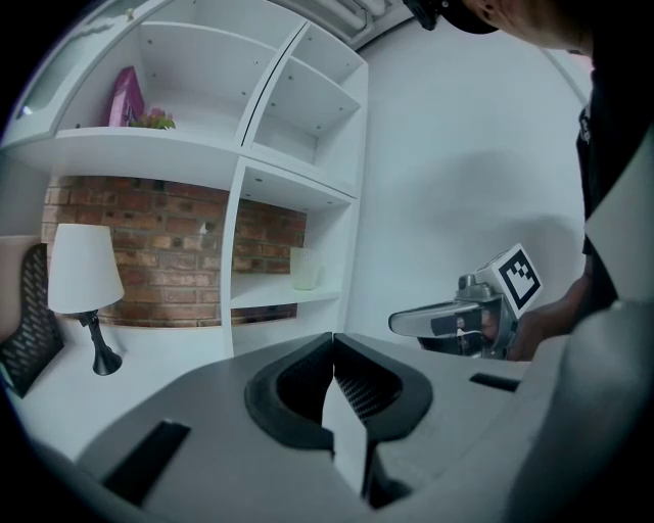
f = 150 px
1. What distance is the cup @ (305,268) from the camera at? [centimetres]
Around 34.5 cm.
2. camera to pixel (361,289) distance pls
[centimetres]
Looks like 60.3 cm.
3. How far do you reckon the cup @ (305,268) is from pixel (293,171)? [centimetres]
It comes to 20.5 cm.
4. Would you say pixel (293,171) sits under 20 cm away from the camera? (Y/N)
N
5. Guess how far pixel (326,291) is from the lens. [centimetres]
Roughly 38.1 cm.
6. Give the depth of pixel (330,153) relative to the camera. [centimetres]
Depth: 46.6 cm.
